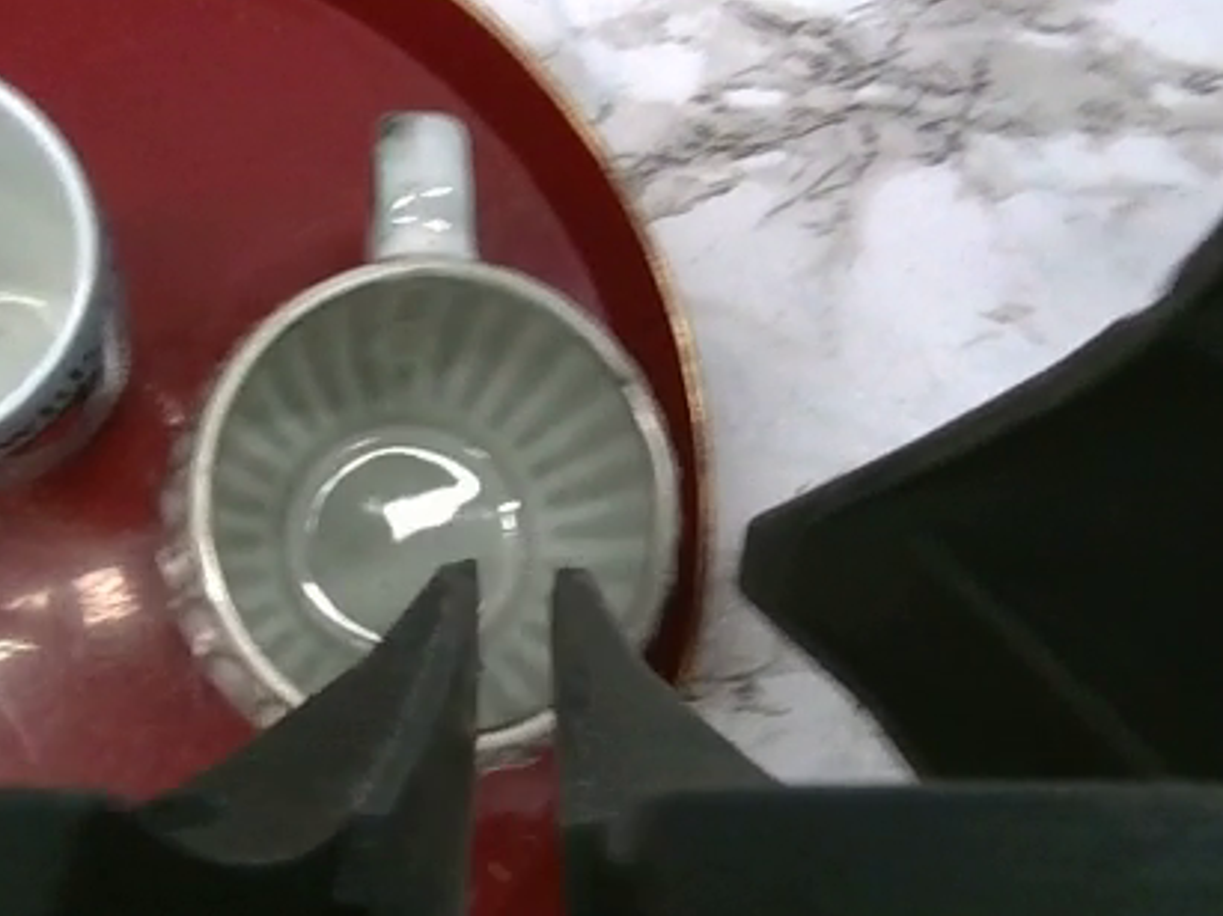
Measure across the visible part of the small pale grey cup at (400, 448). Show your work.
Real size: about 8.7 cm
Edge pixels: (241, 344), (656, 617)
Size in the image = sqrt((656 - 241)^2 + (617 - 344)^2) = 497 px
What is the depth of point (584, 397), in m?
0.225
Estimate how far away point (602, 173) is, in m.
0.278
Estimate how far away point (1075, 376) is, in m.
0.120
